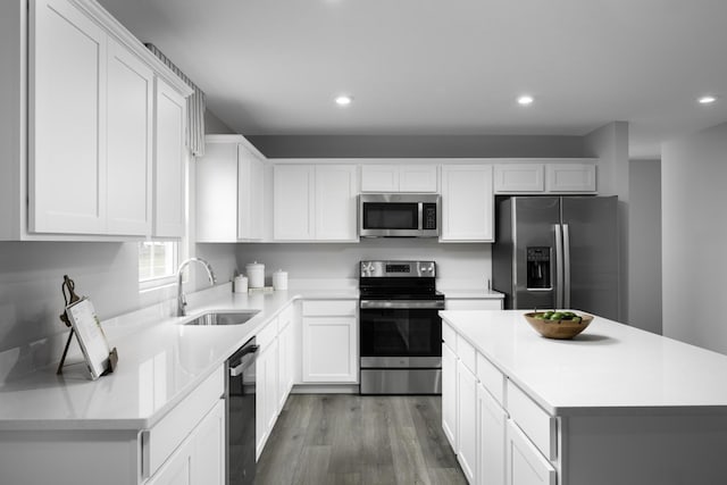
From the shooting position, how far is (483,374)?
214cm

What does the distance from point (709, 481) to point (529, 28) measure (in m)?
2.14

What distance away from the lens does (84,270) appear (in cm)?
208

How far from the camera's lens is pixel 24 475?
1.25 metres

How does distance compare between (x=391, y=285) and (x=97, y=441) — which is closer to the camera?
(x=97, y=441)

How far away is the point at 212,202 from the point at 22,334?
192 cm

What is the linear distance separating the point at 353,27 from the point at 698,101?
312 centimetres

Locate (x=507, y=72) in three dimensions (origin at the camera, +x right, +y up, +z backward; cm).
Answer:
(95, 112, -312)

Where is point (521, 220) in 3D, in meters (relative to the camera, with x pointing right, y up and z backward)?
(1.40, 0.19, -4.17)

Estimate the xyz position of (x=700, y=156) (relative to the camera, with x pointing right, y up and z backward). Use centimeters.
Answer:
(360, 92, -505)

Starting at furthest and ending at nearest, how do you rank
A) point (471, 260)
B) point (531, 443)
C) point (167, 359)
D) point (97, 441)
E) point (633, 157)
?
1. point (633, 157)
2. point (471, 260)
3. point (167, 359)
4. point (531, 443)
5. point (97, 441)

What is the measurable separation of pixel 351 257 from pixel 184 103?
2788 millimetres

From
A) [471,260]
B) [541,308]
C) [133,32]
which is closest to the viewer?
[133,32]

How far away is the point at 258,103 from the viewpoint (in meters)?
3.79

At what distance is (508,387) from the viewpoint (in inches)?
70.1

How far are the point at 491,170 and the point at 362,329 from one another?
1.95m

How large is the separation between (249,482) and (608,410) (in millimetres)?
1831

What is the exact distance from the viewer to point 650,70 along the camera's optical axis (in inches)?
123

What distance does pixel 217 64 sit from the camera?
2975 millimetres

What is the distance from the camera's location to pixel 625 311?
4.37 meters

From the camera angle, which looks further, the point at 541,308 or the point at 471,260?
the point at 471,260

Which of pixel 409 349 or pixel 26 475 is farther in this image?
pixel 409 349

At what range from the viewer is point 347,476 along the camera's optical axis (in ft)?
8.92
